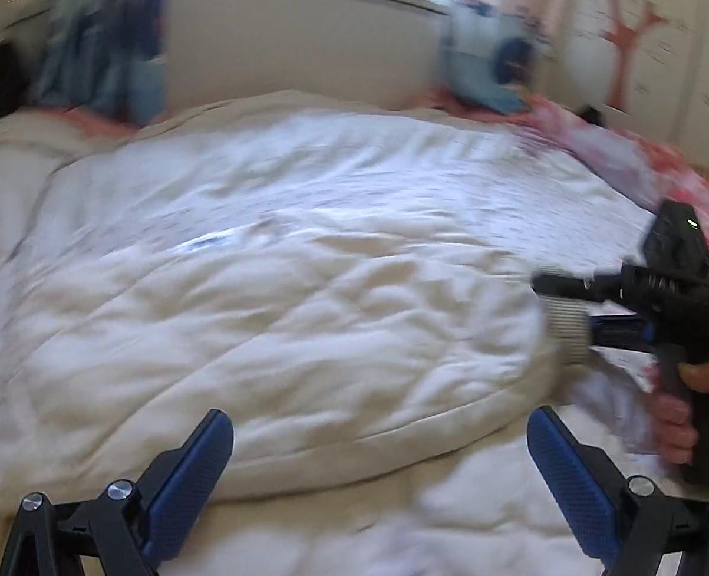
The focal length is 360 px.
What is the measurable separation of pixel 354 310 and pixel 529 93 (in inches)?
59.08

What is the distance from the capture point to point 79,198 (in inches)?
17.77

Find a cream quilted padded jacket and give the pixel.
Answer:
(284,342)

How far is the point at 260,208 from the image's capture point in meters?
0.503

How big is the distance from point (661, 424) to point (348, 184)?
0.545 m

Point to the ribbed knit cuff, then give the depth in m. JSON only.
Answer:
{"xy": [570, 330], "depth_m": 0.234}

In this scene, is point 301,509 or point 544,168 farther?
point 544,168

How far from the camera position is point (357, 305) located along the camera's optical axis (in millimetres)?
255

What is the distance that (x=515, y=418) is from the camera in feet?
0.678

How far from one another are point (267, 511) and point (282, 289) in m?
0.152

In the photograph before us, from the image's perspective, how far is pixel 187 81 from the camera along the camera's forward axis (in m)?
0.749

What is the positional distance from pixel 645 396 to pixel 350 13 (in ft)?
3.737

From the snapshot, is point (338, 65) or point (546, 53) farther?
point (546, 53)

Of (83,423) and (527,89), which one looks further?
(527,89)

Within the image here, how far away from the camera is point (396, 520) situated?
157 mm

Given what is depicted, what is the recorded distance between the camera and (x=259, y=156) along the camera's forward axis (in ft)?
1.967

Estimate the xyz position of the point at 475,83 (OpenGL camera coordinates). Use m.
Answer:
(0.391, 0.698, -1.037)

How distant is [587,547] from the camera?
0.055m

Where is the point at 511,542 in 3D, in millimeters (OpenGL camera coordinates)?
(78, -129, -138)
